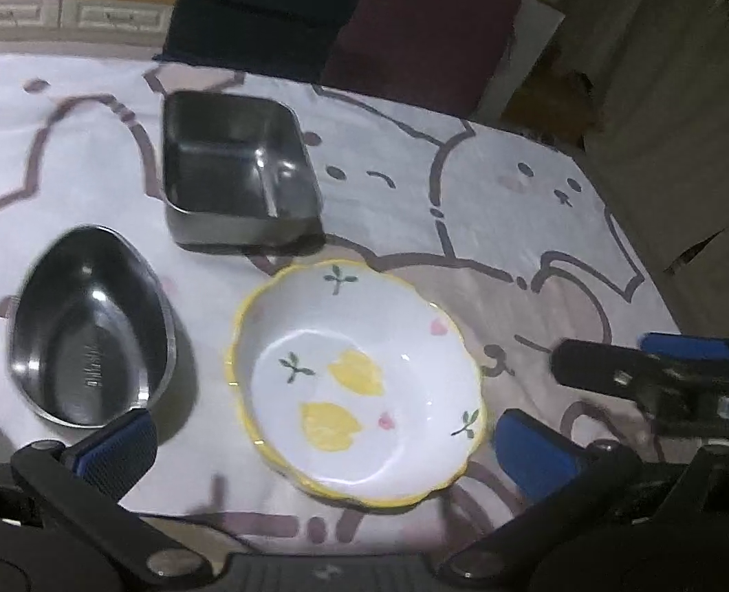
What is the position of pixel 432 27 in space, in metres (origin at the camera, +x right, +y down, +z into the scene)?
(0.274, -1.025, 1.770)

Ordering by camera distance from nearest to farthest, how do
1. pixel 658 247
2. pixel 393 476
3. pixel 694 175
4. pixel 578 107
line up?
pixel 393 476
pixel 694 175
pixel 658 247
pixel 578 107

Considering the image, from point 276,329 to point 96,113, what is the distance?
0.250 m

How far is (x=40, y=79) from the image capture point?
366 millimetres

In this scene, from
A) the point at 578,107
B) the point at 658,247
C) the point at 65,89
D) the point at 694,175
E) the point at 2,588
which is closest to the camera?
the point at 2,588

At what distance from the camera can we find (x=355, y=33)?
166.7cm

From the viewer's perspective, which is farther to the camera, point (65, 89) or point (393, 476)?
point (65, 89)

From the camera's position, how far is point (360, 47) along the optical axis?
5.673 feet

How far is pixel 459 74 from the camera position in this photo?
2073mm

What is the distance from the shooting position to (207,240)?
32.2cm

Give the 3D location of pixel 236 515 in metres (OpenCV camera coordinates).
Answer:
(-0.064, 0.113, 0.242)

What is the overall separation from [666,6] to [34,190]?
10.291ft

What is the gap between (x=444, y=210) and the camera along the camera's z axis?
470 mm

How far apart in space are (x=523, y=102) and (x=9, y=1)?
2.442 m

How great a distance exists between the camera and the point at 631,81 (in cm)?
251.7

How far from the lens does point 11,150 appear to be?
0.312 meters

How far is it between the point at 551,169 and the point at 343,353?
44.5 centimetres

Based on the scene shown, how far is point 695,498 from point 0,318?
0.318m

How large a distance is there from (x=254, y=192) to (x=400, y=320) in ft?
0.506

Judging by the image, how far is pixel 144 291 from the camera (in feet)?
0.846

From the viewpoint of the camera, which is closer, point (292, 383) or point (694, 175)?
point (292, 383)

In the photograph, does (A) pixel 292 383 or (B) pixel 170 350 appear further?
(A) pixel 292 383

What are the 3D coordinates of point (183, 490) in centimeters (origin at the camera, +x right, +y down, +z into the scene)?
(-9.1, 10.0, 23.8)
